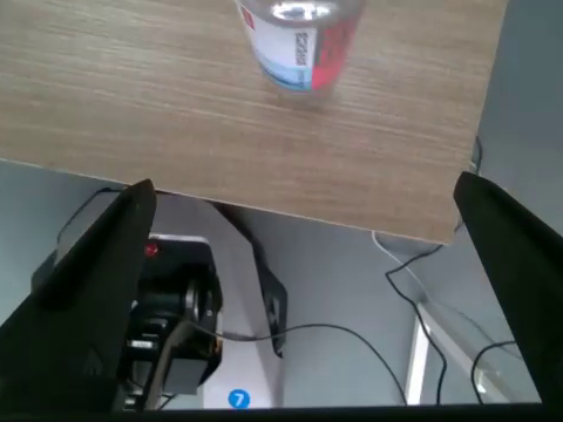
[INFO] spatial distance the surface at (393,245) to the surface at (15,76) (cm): 93.5
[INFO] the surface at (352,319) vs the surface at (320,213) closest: surface at (320,213)
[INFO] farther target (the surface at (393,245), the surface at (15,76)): surface at (393,245)
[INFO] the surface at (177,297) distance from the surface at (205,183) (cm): 44.9
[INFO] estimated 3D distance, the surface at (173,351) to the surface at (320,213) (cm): 47.9
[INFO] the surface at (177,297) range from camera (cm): 68.9
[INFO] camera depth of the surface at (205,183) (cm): 29.7
